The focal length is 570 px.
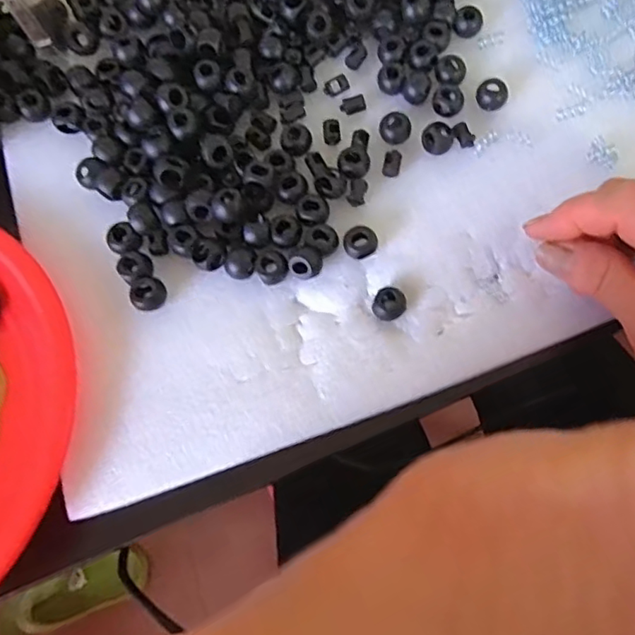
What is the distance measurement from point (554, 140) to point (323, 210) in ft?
0.440

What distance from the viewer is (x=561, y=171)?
29.5 centimetres

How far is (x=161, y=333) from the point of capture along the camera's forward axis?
0.997ft

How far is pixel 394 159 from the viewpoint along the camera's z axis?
0.307 meters

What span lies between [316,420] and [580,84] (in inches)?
9.42

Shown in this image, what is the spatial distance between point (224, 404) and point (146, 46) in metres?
0.213

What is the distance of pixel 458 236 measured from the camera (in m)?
0.299

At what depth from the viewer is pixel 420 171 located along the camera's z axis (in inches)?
12.04

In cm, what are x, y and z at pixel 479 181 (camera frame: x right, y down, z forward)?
(9.0, -7.6, 30.3)

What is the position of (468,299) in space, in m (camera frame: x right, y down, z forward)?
(0.081, -0.010, 0.292)

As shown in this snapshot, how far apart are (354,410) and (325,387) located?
0.019m

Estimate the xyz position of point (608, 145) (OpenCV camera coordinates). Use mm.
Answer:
(160, -94, 290)

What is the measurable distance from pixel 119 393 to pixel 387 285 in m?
0.145

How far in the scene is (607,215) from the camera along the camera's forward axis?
0.717 feet

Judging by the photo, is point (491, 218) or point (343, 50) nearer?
point (491, 218)

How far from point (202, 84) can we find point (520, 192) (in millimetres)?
186

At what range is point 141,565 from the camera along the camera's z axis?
980 millimetres

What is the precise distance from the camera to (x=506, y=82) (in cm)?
31.3

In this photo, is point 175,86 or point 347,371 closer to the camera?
point 347,371

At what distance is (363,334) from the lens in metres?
0.292

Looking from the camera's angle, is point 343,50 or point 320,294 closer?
point 320,294
